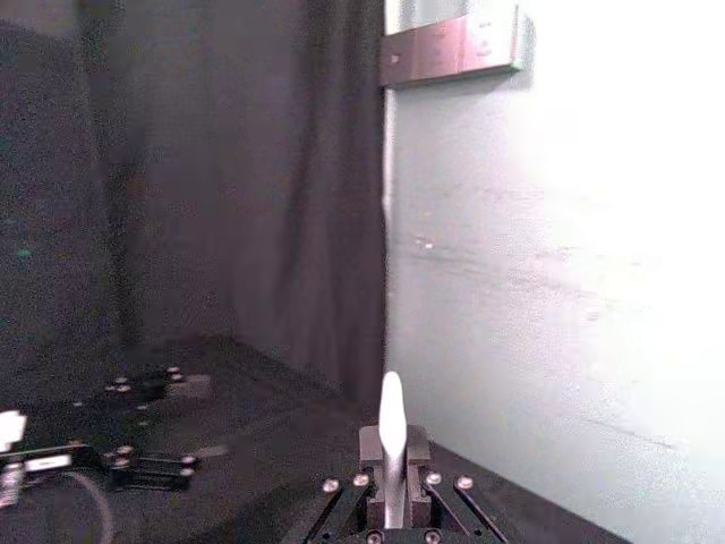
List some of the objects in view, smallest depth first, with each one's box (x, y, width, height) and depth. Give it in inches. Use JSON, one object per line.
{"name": "metal wall switch box", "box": [381, 3, 145, 84], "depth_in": 26.4}
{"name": "black curtain", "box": [82, 0, 302, 403], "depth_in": 30.3}

